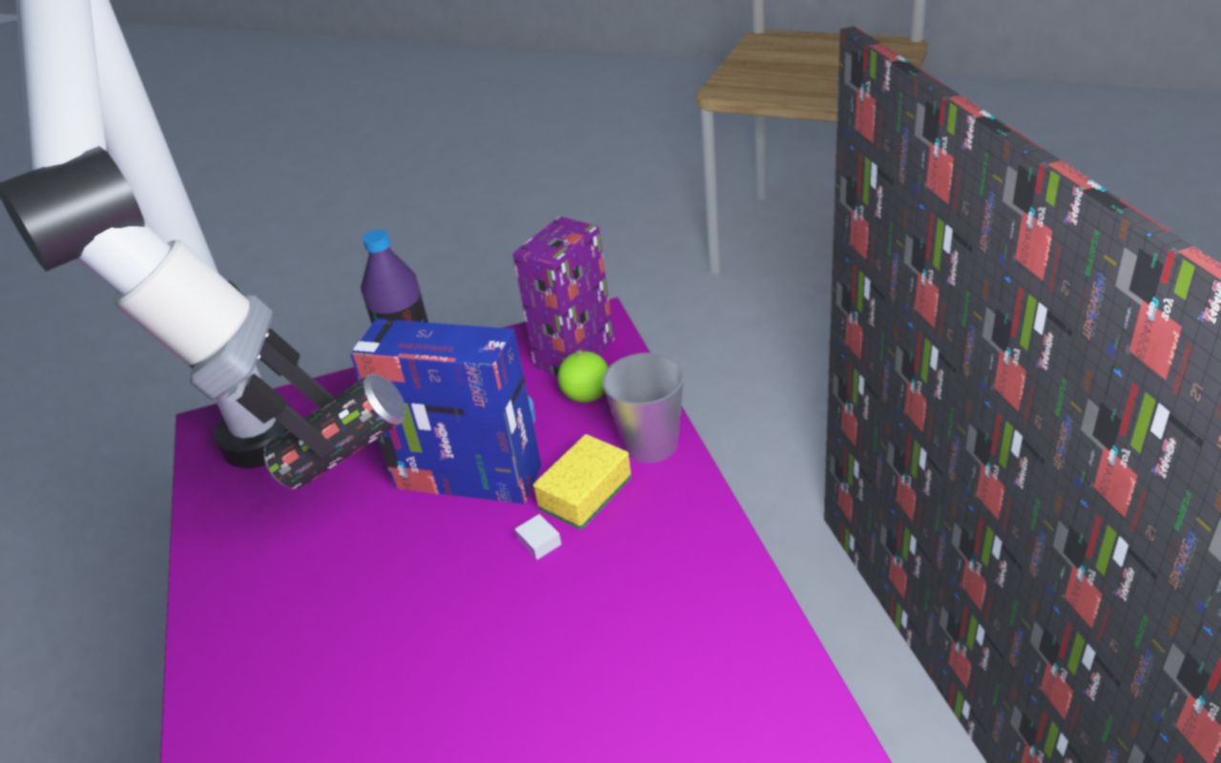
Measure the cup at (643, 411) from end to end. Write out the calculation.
True size ≈ 12.3 cm
Endpoints: (643, 353), (643, 462)
Size in pixels = 462 − 353 = 109 px
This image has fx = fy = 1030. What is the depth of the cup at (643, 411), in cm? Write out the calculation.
Depth = focal length × true size ÷ size in pixels = 1030 × 12.3 ÷ 109 = 116.2 cm
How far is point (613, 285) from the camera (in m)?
2.552
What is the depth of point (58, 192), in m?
0.775
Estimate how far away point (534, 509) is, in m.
1.131
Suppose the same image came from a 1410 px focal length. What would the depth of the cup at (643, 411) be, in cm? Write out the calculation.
Depth = focal length × true size ÷ size in pixels = 1410 × 12.3 ÷ 109 = 159.1 cm
